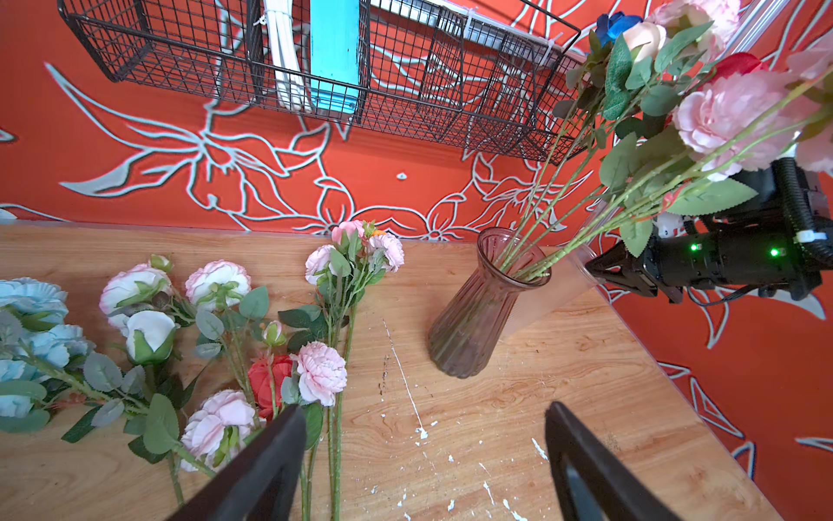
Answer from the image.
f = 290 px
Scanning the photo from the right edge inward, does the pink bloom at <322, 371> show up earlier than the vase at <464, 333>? no
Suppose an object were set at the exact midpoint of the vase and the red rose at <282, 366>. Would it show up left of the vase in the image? yes
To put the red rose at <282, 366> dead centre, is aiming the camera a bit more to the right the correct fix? no
